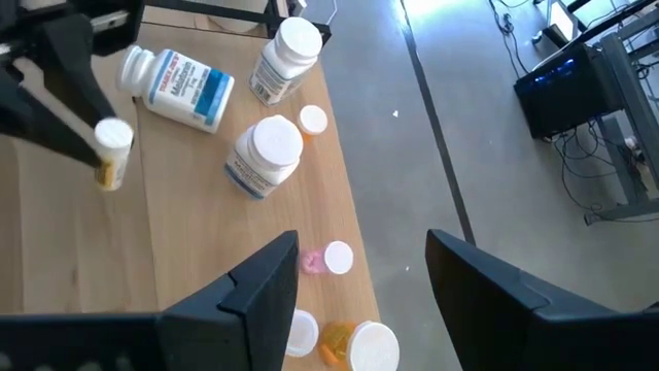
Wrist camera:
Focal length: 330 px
The camera defines the axes x right, y down, z forward. What's the position of the pink vial relative to it in millimetres?
=> (-4, 59, 268)
If the gripper had to move its fingertip point to the white bottle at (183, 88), what x, y, z displacement in millimetres along the camera axes (x right, y down, z forward) would that be?
=> (-135, -99, 162)
Estimate the position of the blue label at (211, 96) with respect to the gripper's fingertips: three numbers x, y, z in millimetres, camera axes x right, y down, z forward.
=> (-114, -93, 166)
